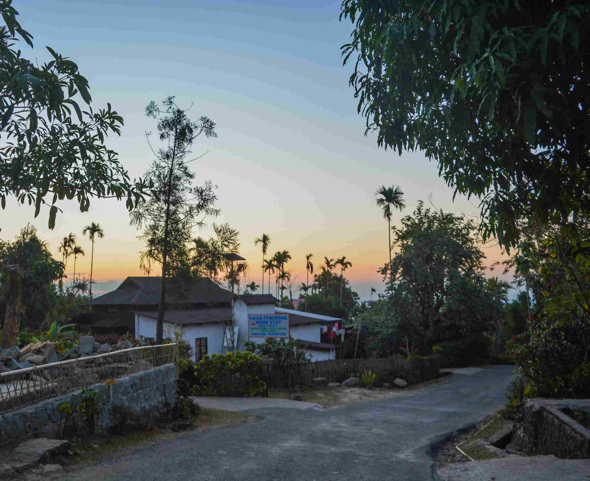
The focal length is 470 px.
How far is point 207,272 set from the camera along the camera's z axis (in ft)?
64.6

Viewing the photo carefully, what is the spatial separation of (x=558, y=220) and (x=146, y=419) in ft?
30.7

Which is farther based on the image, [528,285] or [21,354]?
[528,285]

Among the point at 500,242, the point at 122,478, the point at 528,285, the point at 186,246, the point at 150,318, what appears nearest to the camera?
the point at 122,478

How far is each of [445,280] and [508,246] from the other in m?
24.8

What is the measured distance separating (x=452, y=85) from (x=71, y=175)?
602cm

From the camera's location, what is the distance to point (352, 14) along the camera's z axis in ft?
27.3

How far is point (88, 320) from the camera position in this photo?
3691 cm

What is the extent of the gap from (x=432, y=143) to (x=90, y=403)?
7978mm

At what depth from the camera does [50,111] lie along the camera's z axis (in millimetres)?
4434

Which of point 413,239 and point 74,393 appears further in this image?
point 413,239

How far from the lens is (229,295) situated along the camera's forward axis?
32.3 meters

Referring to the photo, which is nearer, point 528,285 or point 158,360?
point 158,360

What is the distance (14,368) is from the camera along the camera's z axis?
1010 cm

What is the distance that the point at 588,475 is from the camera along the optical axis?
582 cm

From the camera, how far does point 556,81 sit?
6883 millimetres

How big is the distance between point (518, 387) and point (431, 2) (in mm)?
10692

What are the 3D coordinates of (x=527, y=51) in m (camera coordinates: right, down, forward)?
(2.91, -2.36, 5.91)

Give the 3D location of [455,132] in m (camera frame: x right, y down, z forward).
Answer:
(2.59, -1.74, 7.61)

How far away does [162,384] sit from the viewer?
456 inches

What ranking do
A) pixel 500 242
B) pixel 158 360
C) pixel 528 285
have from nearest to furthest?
pixel 500 242
pixel 158 360
pixel 528 285

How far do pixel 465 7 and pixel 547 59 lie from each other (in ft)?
4.41

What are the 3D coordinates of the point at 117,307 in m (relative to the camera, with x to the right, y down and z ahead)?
(-13.09, 4.97, 34.78)
